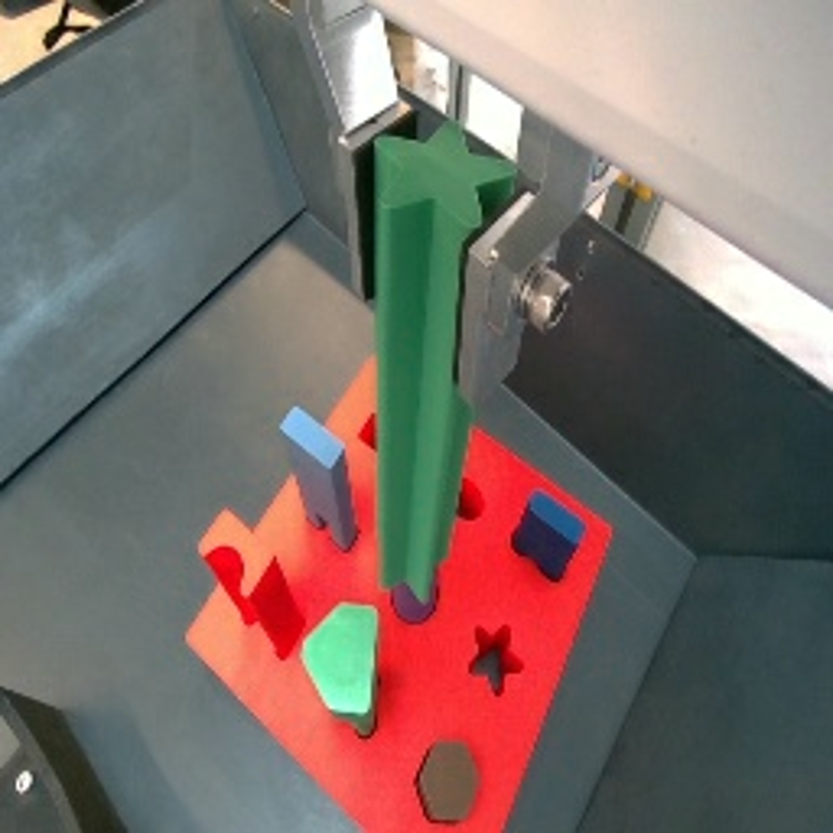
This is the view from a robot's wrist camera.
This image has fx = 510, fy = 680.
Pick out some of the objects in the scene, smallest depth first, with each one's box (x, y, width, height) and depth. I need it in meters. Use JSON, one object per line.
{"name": "brown hexagonal block", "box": [416, 742, 62, 81], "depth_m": 0.277}
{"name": "dark blue block", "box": [280, 407, 78, 143], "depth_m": 0.305}
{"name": "blue rectangular block", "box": [280, 407, 65, 62], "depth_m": 0.310}
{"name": "red shape sorter board", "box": [185, 361, 427, 472], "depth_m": 0.343}
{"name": "blue rectangular block", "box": [527, 491, 59, 52], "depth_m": 0.344}
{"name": "dark blue block", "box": [511, 491, 75, 88], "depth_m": 0.347}

